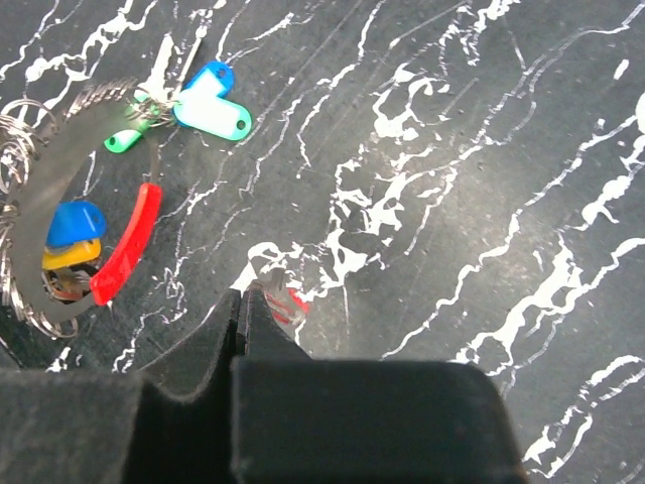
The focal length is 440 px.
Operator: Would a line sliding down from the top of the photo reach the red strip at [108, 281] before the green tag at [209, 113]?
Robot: No
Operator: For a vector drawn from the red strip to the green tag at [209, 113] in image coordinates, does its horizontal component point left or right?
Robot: Right
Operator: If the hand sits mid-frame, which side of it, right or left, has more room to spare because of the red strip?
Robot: Right
